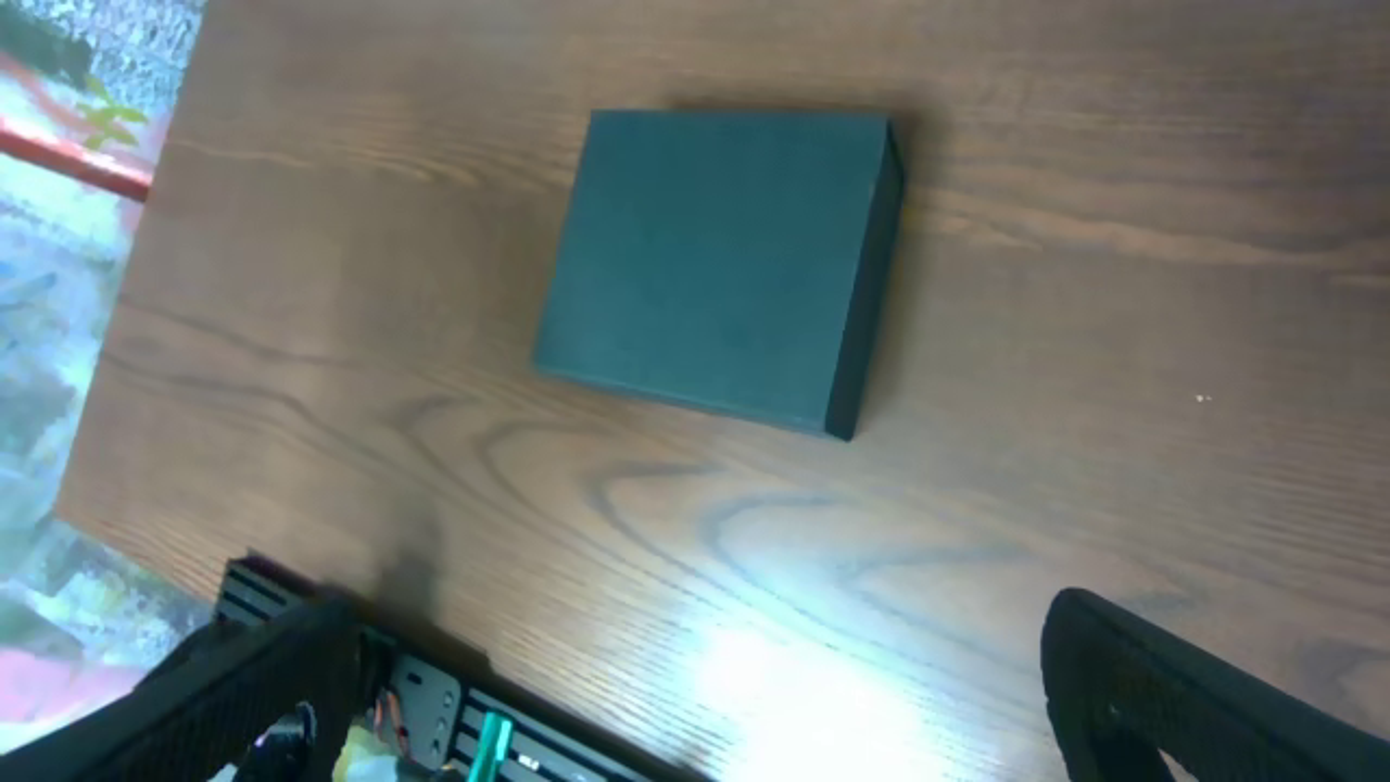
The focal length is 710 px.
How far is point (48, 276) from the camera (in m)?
0.81
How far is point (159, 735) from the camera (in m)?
0.06
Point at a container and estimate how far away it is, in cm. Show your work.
Pixel: (724, 266)
Opposite edges: (691, 406), (756, 111)
Size in the image = √((756 − 691)² + (406 − 111)²) = 302 px
Real size ≈ 18.3 cm
Depth = focal length × real size / size in the image = 710 × 18.3 / 302 = 43.0 cm
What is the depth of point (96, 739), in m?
0.06
